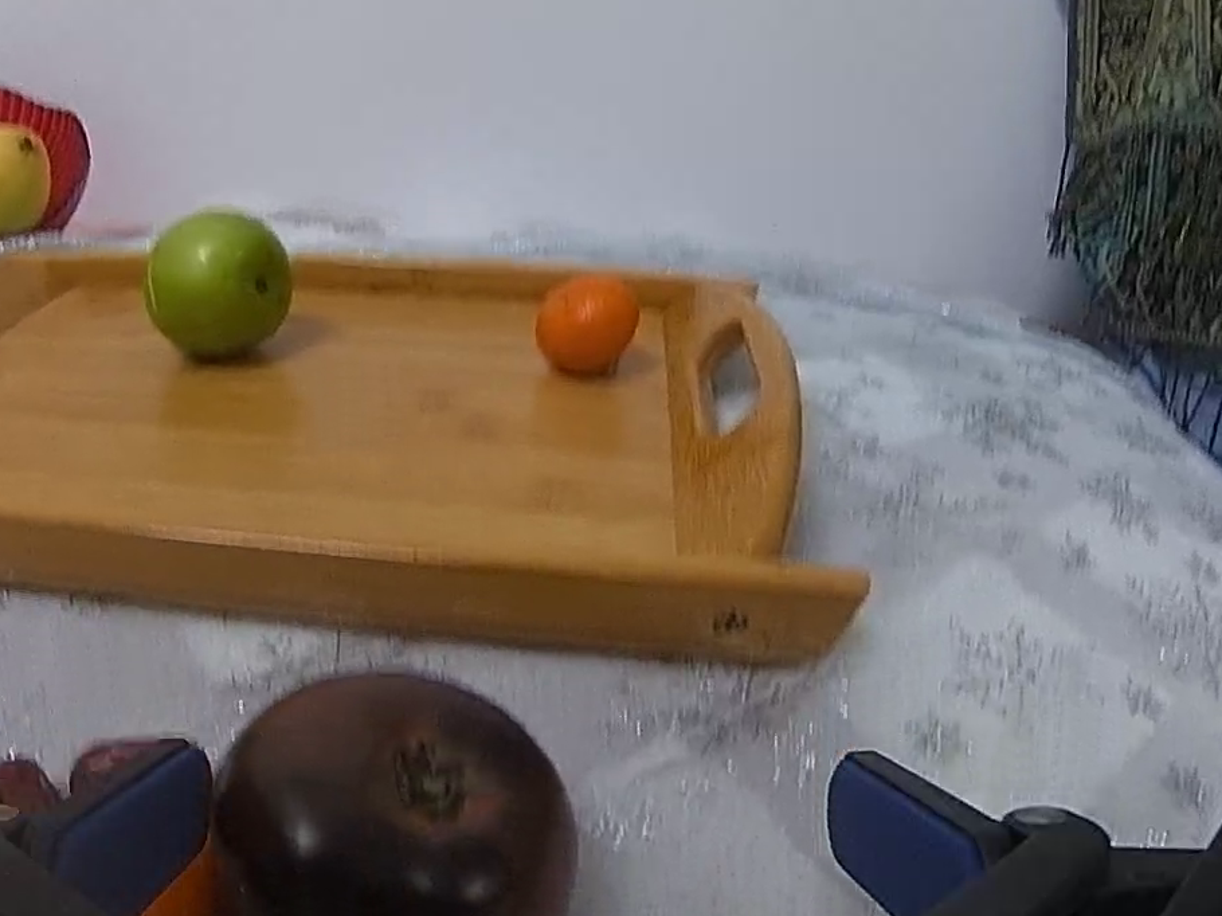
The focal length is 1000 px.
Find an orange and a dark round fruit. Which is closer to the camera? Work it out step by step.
Orange: pixel (588, 317), depth ~ 36.2 cm
Dark round fruit: pixel (395, 832), depth ~ 13.3 cm
Depths: 13.3 < 36.2
Closer: dark round fruit
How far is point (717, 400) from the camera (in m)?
0.368
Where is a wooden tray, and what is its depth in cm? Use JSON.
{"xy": [395, 469], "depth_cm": 31.1}
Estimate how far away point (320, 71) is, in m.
0.705
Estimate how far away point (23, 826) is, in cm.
9.2
